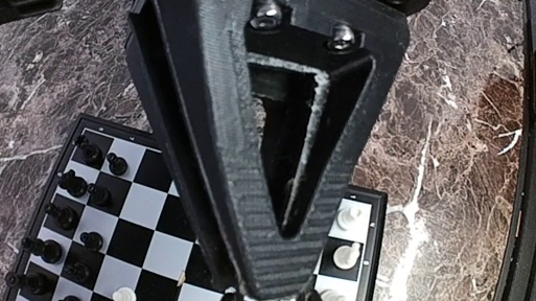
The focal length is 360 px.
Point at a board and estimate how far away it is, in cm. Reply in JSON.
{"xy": [149, 254], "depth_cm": 24.8}
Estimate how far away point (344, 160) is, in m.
0.087
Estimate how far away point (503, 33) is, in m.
0.417
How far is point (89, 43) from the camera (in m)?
0.364
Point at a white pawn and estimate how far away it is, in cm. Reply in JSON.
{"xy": [347, 255], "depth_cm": 24.9}
